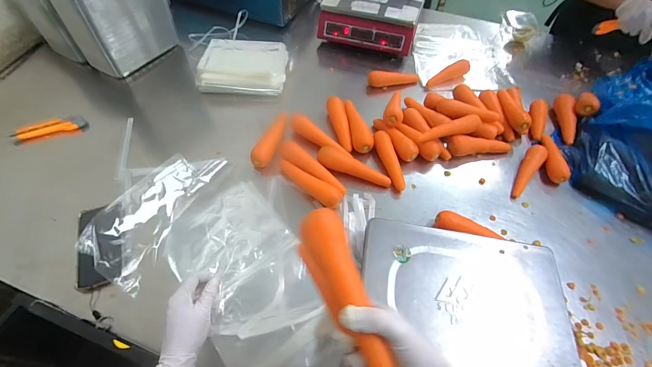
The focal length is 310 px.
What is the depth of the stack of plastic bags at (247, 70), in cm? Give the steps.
Edge pixels: (196, 66), (286, 70)
Physical size ≈ 25.3 cm
Apparent size = sqrt((286 - 196)^2 + (70 - 66)^2) = 90 px
Distance = focal length * physical size / apparent size = 310 * 25.3 / 90 = 87.1 cm
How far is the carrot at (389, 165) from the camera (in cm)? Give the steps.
Edge pixels: (377, 130), (401, 192)
Physical size ≈ 15.1 cm
Apparent size = sqrt((401 - 377)^2 + (192 - 130)^2) = 66 px
Distance = focal length * physical size / apparent size = 310 * 15.1 / 66 = 70.9 cm
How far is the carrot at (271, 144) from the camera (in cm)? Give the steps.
Edge pixels: (287, 116), (253, 165)
Physical size ≈ 14.1 cm
Apparent size = sqrt((287 - 253)^2 + (165 - 116)^2) = 60 px
Distance = focal length * physical size / apparent size = 310 * 14.1 / 60 = 72.8 cm
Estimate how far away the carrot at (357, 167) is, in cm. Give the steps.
Edge pixels: (317, 155), (390, 179)
Physical size ≈ 17.0 cm
Apparent size = sqrt((390 - 317)^2 + (179 - 155)^2) = 77 px
Distance = focal length * physical size / apparent size = 310 * 17.0 / 77 = 68.4 cm
